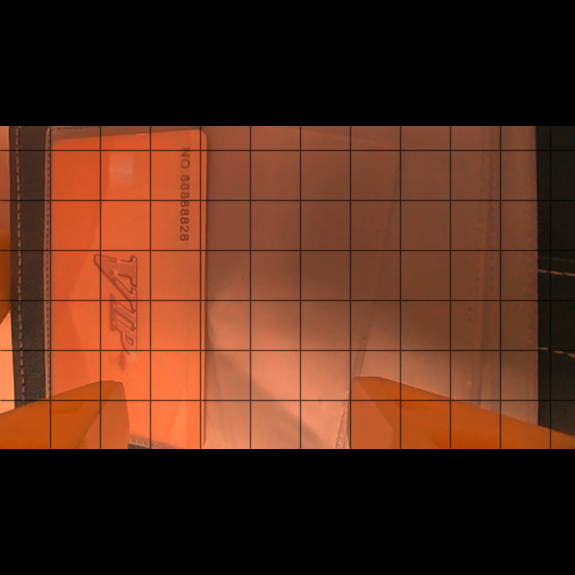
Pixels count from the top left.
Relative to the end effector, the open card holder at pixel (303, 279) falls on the right.
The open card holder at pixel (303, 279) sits 13.3 centimeters from the camera.
